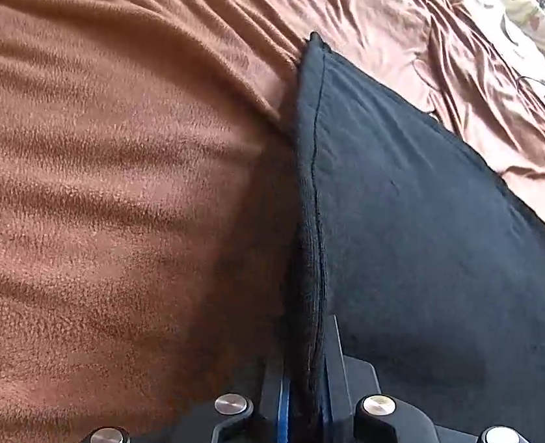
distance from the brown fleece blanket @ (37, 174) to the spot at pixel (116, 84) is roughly 7.4 cm
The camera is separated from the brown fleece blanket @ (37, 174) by 15.6 cm.
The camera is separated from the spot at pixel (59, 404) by 12.0 cm.
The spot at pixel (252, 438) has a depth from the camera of 7.3 cm.
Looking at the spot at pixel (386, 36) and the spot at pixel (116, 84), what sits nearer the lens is the spot at pixel (116, 84).
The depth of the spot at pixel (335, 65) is 32.7 cm.
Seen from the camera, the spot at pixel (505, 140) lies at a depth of 54.6 cm.
